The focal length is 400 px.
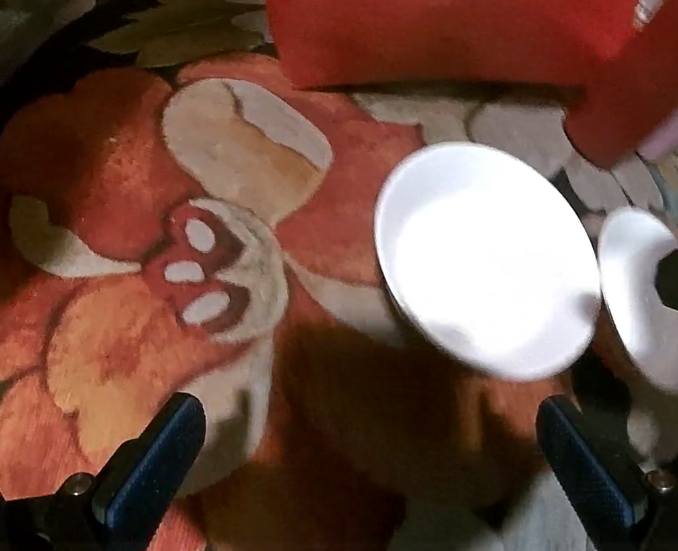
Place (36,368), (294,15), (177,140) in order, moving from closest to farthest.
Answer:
(36,368) → (294,15) → (177,140)

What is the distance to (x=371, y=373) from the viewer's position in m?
0.176

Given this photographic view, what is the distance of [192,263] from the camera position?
0.180 metres

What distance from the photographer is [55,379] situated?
0.479ft

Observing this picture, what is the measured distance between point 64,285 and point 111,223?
0.039 m

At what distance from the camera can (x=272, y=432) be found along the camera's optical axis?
0.518 ft

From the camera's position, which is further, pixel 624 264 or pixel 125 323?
pixel 624 264

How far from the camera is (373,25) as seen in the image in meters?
0.189

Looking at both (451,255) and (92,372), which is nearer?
(92,372)

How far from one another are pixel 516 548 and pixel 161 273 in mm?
218

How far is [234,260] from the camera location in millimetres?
185

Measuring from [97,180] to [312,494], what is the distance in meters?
0.191

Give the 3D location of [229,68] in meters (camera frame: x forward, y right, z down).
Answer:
(0.235, -0.075, -0.136)

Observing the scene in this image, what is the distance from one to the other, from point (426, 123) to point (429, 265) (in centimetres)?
11.2

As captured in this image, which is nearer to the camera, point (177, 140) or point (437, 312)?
point (437, 312)

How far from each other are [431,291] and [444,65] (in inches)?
6.00

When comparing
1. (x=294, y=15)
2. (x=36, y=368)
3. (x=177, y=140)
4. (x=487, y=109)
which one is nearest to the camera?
(x=36, y=368)

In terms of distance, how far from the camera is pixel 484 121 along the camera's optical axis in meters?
0.258

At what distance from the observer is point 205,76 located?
0.228 metres

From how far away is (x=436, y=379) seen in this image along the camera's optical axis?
0.180m

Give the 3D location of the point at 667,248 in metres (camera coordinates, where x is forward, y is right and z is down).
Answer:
(0.190, 0.205, -0.018)

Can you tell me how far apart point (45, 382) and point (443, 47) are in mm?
279

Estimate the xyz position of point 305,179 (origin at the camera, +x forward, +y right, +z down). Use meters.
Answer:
(0.209, -0.018, -0.051)
